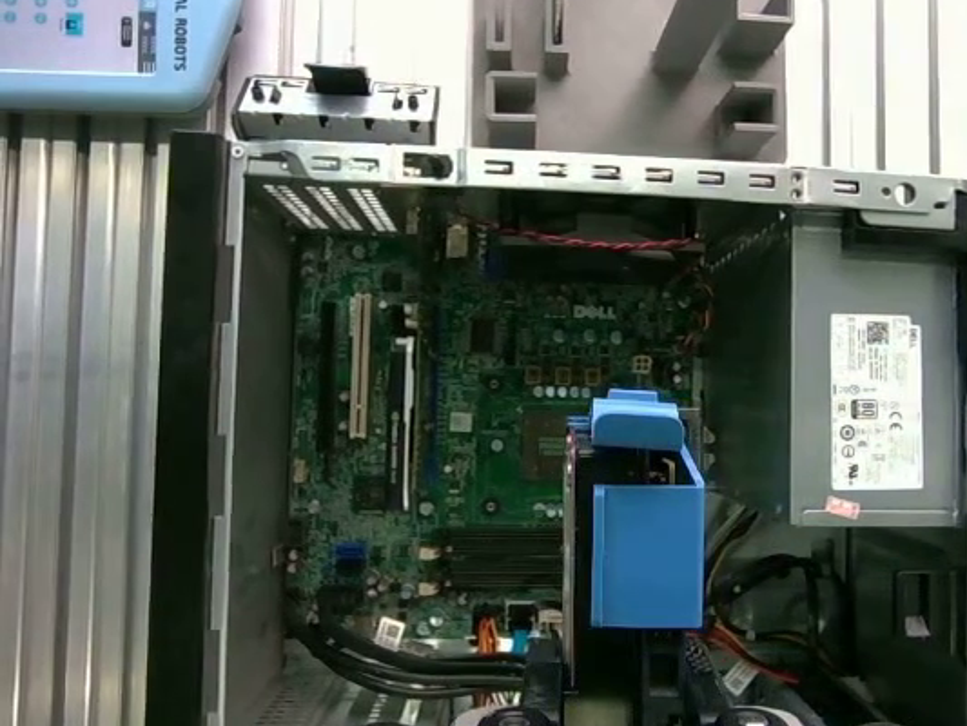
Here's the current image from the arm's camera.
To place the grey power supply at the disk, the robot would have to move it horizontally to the left in the image.
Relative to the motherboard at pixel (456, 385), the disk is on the right in the image.
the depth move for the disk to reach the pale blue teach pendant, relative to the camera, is farther
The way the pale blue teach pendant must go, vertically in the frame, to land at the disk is down.
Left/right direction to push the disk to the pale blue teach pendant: left.
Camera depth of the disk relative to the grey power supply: closer.
